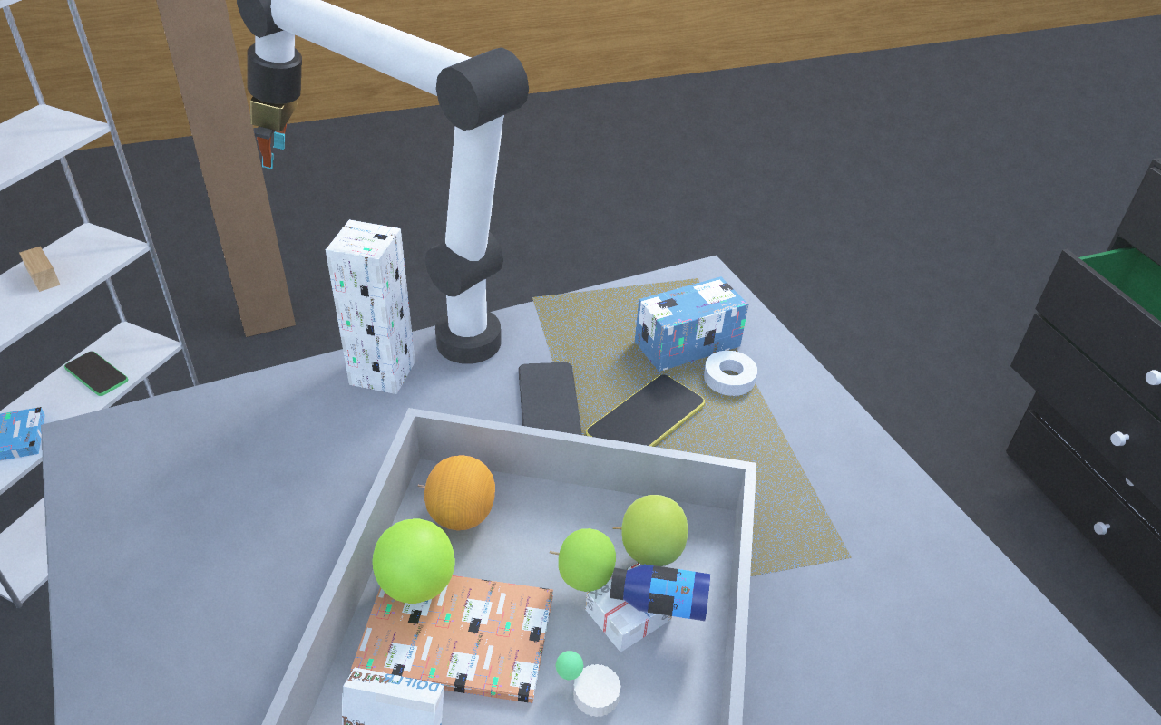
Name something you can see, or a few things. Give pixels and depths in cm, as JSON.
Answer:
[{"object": "book", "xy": [462, 638], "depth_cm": 91.5}]

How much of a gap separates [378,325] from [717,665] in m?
0.551

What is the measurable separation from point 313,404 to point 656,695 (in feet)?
1.855

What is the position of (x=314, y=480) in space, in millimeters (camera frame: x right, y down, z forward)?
(-310, 138, 1078)

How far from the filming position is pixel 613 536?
103.0cm

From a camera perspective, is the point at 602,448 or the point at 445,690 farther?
the point at 602,448

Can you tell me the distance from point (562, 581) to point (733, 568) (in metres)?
0.181

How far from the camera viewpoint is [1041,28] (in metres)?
4.394

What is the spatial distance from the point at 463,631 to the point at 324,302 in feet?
6.194

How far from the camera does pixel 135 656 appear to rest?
2.964 feet

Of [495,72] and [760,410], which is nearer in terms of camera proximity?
[495,72]

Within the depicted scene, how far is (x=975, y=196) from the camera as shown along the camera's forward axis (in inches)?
127.03

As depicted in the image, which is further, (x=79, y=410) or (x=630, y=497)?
(x=79, y=410)

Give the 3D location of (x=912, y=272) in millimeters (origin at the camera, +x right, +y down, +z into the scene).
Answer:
(1028, -280, 2870)

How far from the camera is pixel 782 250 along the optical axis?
9.620 feet

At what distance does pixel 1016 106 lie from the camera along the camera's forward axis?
3.769m

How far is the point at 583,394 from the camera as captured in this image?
3.948 ft

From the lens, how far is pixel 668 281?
4.578 feet
